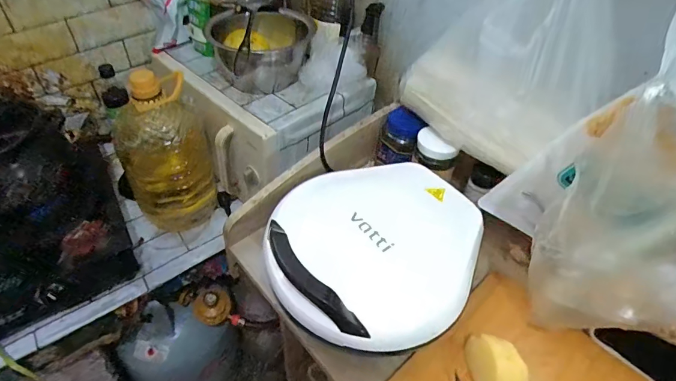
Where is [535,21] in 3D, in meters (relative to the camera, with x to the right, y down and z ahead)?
(0.232, -0.203, 0.505)

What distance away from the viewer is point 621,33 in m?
0.487

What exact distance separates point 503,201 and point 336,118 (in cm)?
34.8

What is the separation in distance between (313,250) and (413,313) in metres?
0.139

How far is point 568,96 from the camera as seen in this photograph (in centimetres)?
51.2

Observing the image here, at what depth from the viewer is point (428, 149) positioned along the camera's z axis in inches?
26.09

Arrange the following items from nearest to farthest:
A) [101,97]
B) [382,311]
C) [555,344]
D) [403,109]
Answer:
1. [382,311]
2. [555,344]
3. [403,109]
4. [101,97]

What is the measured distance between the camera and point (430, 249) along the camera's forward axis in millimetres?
555

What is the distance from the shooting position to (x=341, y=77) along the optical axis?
30.31 inches

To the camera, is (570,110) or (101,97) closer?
(570,110)

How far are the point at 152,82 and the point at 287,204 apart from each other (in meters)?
0.321

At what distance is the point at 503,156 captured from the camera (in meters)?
0.587

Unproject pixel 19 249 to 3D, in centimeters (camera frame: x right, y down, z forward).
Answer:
(-58.5, 11.0, 68.3)

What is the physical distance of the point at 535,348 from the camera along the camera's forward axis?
0.557 meters

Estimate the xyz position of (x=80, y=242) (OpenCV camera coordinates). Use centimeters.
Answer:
(-49.6, 10.0, 72.7)

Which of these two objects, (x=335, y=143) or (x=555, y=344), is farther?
(x=335, y=143)

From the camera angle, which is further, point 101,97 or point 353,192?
point 101,97

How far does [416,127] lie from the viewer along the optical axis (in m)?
0.712

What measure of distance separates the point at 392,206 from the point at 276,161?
0.250 metres

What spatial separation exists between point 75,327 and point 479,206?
2.345ft

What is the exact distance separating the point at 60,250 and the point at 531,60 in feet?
2.694

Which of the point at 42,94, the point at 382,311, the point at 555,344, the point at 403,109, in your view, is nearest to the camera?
the point at 382,311

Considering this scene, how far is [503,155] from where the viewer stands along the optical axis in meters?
0.585
